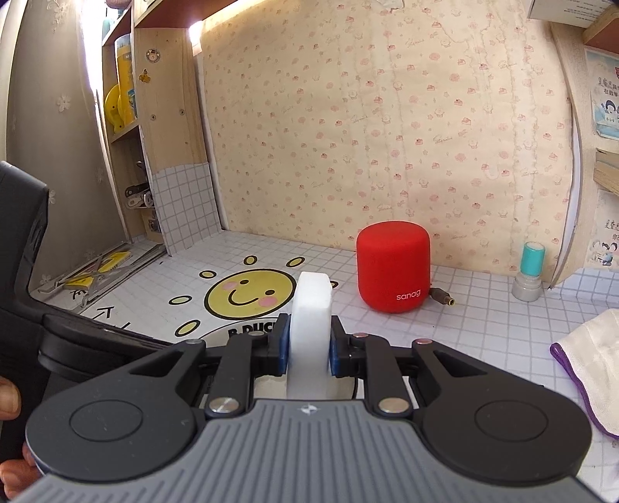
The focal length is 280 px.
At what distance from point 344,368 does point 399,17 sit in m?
0.374

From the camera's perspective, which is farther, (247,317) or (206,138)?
(206,138)

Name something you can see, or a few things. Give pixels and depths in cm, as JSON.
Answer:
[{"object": "white sponge", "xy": [312, 321], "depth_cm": 10.7}, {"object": "teal-capped stamp", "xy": [530, 277], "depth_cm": 25.7}]

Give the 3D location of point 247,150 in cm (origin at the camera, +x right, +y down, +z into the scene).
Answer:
(-11.1, -17.9, 47.9)

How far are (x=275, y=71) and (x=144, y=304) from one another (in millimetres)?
396

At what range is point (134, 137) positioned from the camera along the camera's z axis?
1.804ft

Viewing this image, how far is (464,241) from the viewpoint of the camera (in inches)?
13.41

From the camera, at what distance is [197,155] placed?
52.5cm

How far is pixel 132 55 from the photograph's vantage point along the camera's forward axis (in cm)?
35.7

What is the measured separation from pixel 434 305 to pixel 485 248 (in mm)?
115

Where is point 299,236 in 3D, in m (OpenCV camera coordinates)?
(-0.019, -0.027, 0.504)

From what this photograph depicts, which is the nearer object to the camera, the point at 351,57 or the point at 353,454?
the point at 353,454

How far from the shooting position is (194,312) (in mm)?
334

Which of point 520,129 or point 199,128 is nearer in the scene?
point 520,129

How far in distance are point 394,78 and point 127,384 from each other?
0.374m

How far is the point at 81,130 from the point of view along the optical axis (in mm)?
454

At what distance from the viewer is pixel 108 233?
586 mm

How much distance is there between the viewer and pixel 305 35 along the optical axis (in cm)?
33.0
